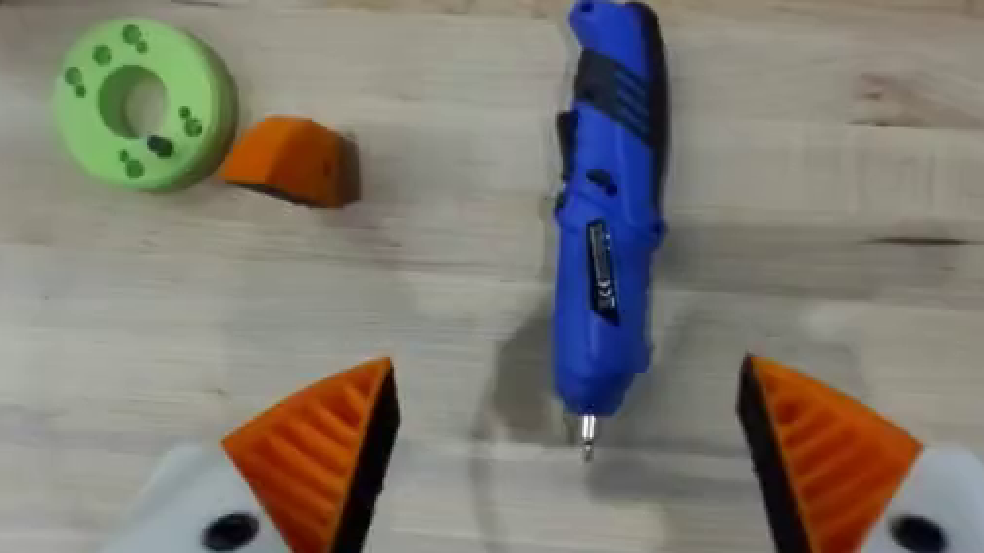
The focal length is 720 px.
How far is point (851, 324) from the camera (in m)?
0.377
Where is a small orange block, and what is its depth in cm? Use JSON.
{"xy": [293, 159], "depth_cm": 32.7}
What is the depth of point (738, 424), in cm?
38.3
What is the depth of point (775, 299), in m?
0.379
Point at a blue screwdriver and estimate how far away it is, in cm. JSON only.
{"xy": [614, 122], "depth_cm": 34.1}
